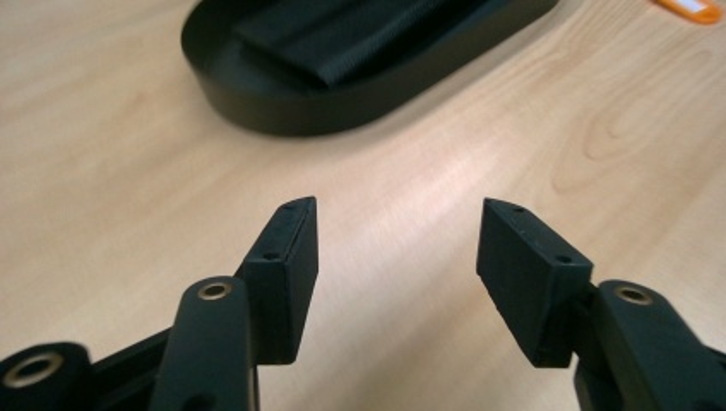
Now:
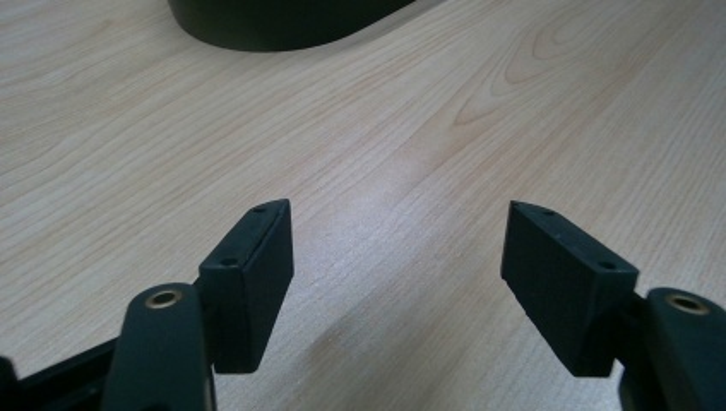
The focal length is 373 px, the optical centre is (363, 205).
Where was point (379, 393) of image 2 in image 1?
out of view
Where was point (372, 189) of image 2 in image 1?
[398, 334]
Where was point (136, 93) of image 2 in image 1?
[161, 188]
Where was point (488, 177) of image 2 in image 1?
hidden
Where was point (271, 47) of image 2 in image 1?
[299, 134]
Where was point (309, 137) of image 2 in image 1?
[334, 258]
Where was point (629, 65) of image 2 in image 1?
[699, 172]
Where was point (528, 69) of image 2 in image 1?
[579, 173]
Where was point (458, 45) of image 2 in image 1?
[500, 136]
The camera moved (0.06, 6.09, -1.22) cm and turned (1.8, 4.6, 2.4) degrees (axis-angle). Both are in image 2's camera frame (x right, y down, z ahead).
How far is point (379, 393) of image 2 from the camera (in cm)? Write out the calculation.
Match in image 1: out of view, so can't triangulate
Depth ≈ 11.0 cm
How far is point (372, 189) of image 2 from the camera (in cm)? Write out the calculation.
Match in image 1: (398, 334)
Lens distortion: small
Without the rotation = (398, 334) rotated by (-1.8, -4.6, -2.4) degrees = (374, 346)
Shift in y = 346 − 189 = 157 px
Pixels from centre = 346 − 205 = 141 px
Depth = (focal length × move down − pixels from centre × move ahead) / shift = (373 × 6.09 − 141 × (-1.22)) / 157 = (2271.57 − (-172.02)) / 157 = 2443.59 / 157 = 15.6 cm
